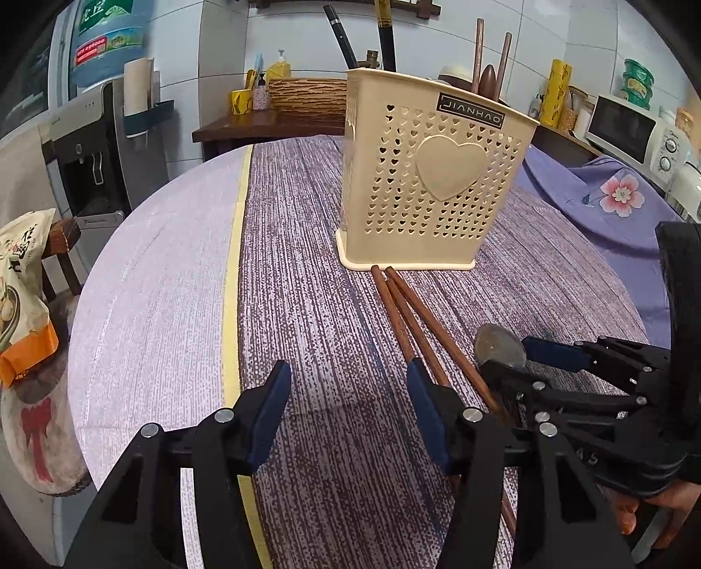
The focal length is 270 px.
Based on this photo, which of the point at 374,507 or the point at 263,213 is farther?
the point at 263,213

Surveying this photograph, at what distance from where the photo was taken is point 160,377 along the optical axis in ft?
0.435

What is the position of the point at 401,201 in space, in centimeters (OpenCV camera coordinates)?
(3.6, -6.6, 17.9)

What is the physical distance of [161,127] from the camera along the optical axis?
60.9 cm

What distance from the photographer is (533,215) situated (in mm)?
375

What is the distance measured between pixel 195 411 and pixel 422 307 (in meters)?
0.165

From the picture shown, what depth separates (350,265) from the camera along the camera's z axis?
0.714 ft

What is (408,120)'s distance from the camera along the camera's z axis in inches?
5.24

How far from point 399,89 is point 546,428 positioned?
0.170 metres

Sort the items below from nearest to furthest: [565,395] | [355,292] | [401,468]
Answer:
1. [565,395]
2. [401,468]
3. [355,292]

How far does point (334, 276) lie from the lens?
212 millimetres

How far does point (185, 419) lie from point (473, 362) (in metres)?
0.186

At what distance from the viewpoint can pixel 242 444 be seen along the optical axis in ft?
0.204

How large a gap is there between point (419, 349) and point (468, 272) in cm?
10.8

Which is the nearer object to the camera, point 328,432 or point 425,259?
point 328,432

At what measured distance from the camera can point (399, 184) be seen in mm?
168

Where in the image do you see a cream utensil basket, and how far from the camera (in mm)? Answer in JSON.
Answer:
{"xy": [432, 175], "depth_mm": 163}

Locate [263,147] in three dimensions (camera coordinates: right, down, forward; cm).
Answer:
(-15.4, -26.1, 40.7)
